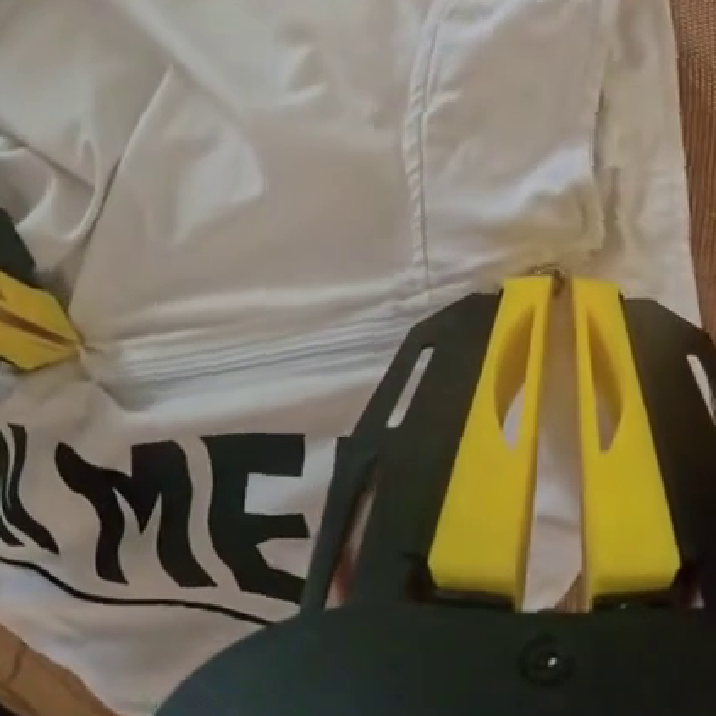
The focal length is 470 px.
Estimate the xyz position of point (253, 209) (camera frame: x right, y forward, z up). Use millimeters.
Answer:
(-49, 207, 62)

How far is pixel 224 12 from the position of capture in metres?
0.199

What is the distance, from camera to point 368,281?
0.205 m

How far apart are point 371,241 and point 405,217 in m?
0.018

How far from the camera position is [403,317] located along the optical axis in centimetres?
20.3

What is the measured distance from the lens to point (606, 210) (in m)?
0.176

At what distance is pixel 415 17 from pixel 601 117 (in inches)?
3.81

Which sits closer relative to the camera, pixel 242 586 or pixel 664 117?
pixel 664 117

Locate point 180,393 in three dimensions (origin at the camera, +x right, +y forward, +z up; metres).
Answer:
(-0.089, 0.239, -0.019)

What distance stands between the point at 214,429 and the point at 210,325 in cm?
5.0

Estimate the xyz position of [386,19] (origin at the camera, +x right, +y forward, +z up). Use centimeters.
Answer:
(0.2, 18.2, 14.8)

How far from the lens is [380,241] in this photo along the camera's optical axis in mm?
200

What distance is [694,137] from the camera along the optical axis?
0.559 feet

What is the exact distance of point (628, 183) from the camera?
6.82 inches

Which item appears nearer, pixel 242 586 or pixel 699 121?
pixel 699 121

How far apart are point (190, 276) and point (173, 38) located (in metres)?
0.117

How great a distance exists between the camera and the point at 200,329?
22.6 cm

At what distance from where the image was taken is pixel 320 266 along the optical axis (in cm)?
20.9

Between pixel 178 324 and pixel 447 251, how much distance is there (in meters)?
0.131

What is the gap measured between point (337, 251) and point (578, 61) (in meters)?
0.133
